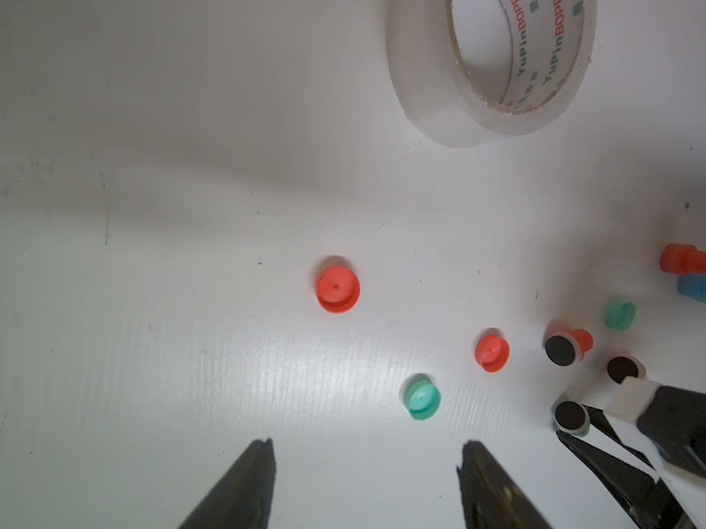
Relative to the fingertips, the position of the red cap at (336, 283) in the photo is higher.
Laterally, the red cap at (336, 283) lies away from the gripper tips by 1.9 cm left.
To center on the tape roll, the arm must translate right.
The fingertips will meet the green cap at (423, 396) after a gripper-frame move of 4.0 cm right, 8.5 cm down and 10.5 cm forward.
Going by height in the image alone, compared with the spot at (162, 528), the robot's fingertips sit higher.
